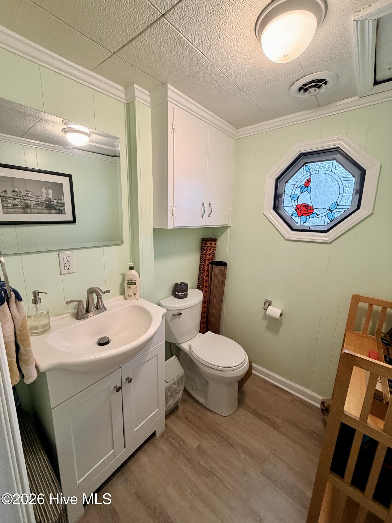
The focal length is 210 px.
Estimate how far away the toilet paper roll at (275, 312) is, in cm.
166.1
